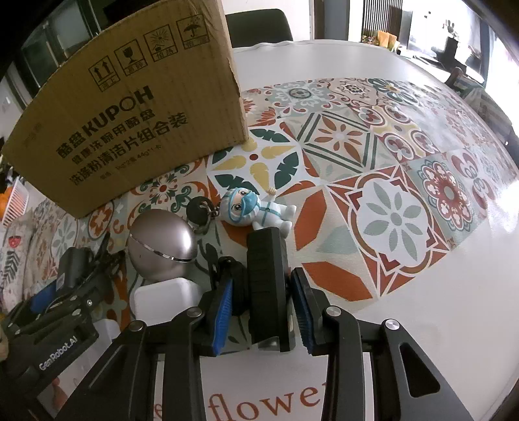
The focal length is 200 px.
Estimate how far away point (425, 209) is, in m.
0.136
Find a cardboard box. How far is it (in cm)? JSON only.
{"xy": [146, 100], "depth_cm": 10.5}
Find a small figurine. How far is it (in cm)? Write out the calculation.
Location: (242, 208)
Endpoints: (222, 198), (292, 216)
Apparent size = √((292 − 222)² + (216 − 198)²) = 72 px
True size ≈ 4.8 cm
Depth = focal length × true size / apparent size = 200 × 4.8 / 72 = 13.3 cm
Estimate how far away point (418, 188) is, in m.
0.145
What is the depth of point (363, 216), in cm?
14.0
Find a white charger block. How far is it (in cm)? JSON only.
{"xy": [159, 301], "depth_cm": 10.0}
